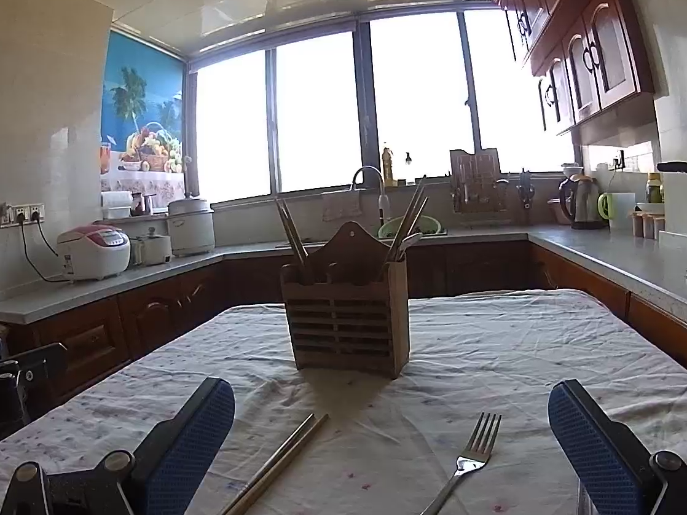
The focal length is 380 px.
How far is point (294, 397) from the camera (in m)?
0.404
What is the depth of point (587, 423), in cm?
7.9
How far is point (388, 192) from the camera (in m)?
2.103
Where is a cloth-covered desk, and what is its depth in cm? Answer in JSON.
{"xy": [535, 341], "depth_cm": 50.1}
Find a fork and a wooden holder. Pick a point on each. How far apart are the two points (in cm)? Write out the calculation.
Fork: pixel (446, 488), depth ≈ 24.0 cm
Wooden holder: pixel (348, 316), depth ≈ 44.8 cm
Gap across the image ≈ 13.7 cm
Depth gap = 44.8 − 24.0 = 20.8 cm
Total distance = √(gap across the image² + depth gap²) = √(13.7² + 20.8²) = 24.9 cm
